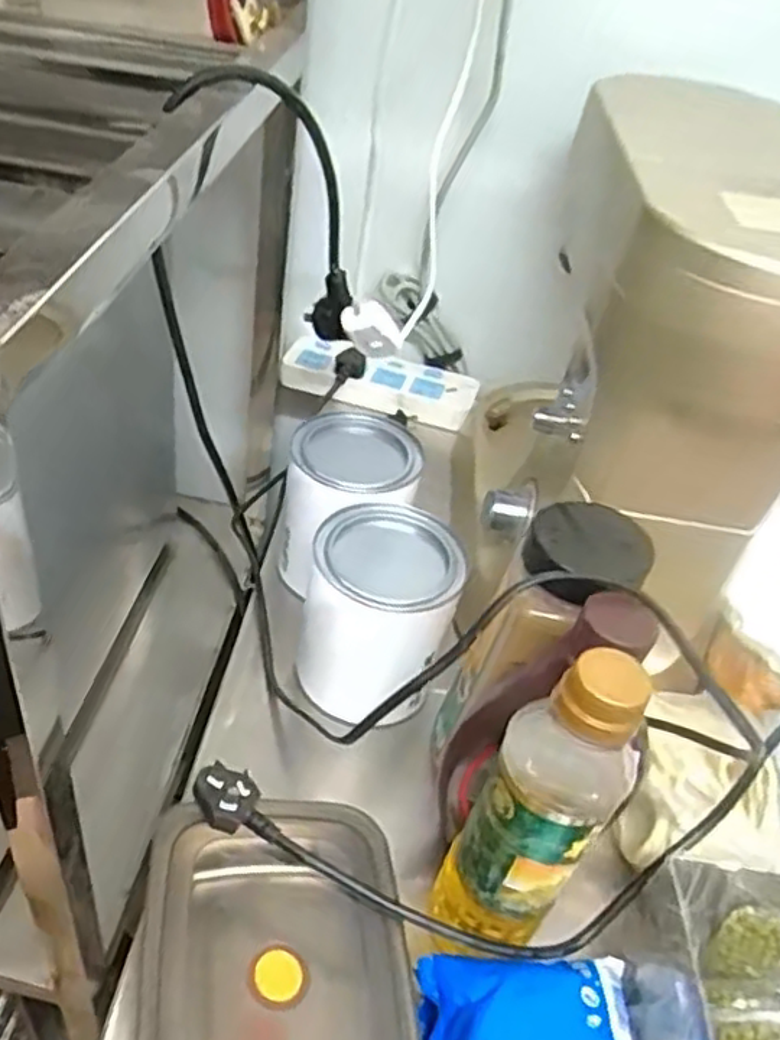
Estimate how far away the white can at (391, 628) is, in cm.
56.0
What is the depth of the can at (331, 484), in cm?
63.5
